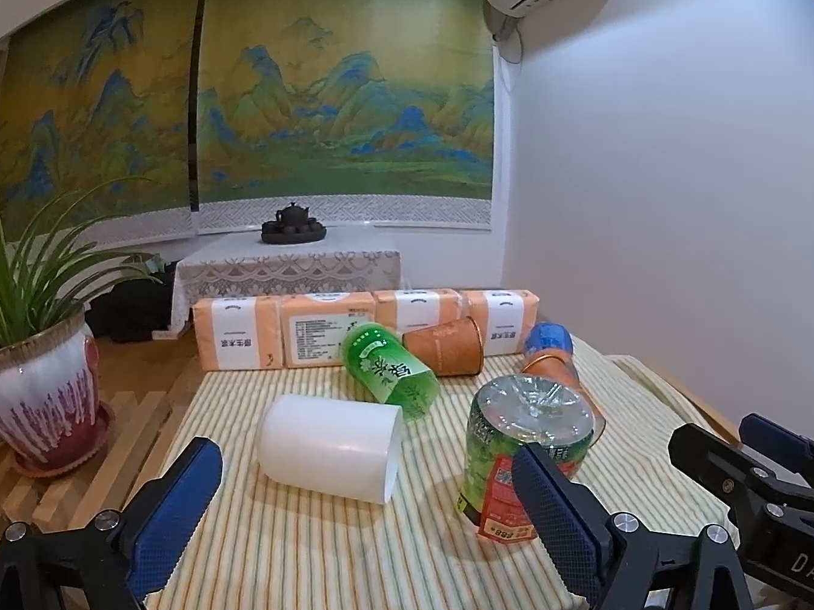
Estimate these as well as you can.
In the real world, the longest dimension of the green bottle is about 0.12 meters.
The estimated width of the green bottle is 0.06 meters.
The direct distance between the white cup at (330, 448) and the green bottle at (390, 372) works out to 0.13 meters.
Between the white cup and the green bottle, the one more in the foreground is the white cup.
